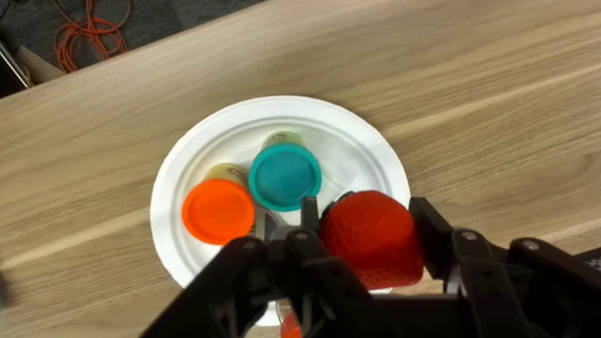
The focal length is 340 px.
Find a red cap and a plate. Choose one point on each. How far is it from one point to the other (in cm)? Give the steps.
Red cap: at (218, 209), depth ≈ 24.6 cm
Plate: at (362, 167), depth ≈ 29.5 cm
Offset across the image ≈ 11.6 cm
Depth offset = 29.5 - 24.6 = 4.9 cm
Straight-line distance = sqrt(offset across the image^2 + depth offset^2) = sqrt(11.6^2 + 4.9^2) = 12.6 cm
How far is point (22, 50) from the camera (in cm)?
121.1
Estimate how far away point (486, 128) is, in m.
0.292
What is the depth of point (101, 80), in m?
0.253
